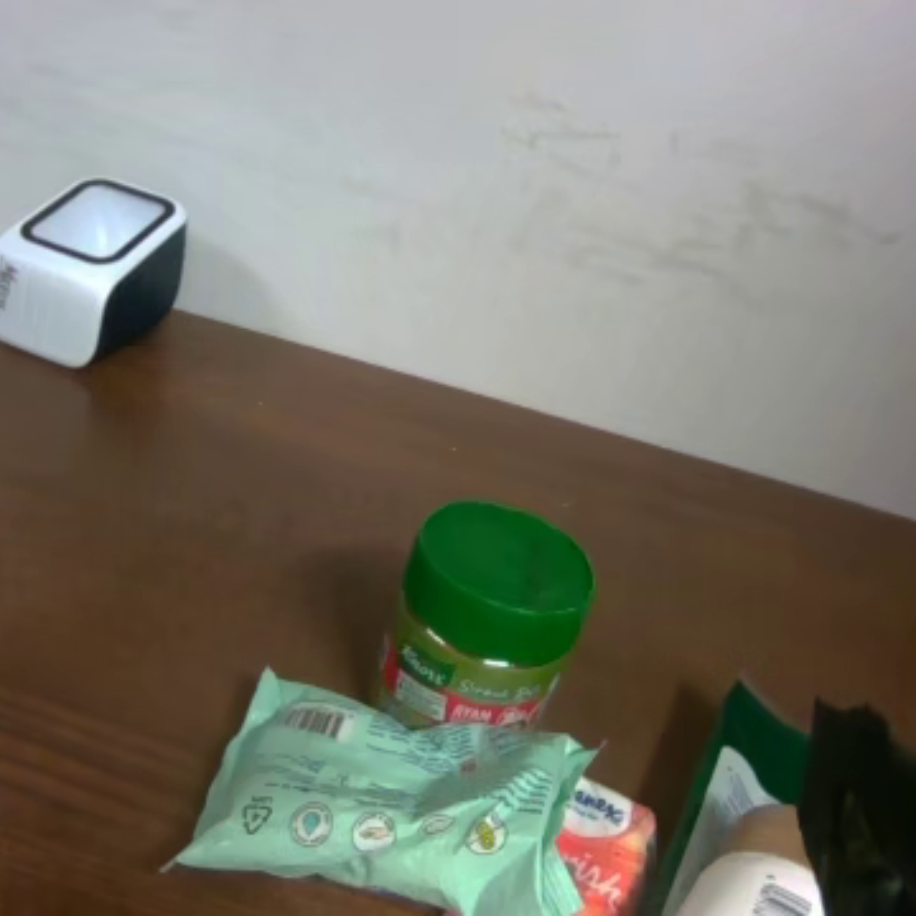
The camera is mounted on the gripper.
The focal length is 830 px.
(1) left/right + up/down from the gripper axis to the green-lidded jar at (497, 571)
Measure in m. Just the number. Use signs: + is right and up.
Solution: [+0.043, -0.082]
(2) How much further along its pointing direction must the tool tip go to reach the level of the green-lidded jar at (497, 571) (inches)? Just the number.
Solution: 6.7
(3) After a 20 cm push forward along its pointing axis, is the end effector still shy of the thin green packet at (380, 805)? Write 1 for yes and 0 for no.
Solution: 0
